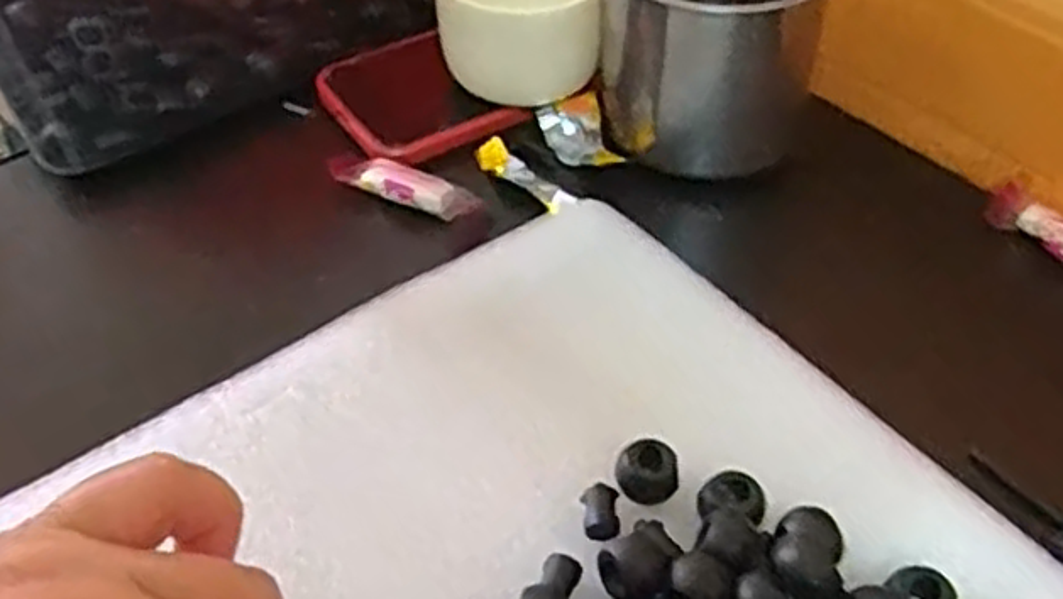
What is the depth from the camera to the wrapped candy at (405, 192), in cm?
38.8
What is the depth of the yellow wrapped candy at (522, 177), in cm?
39.5
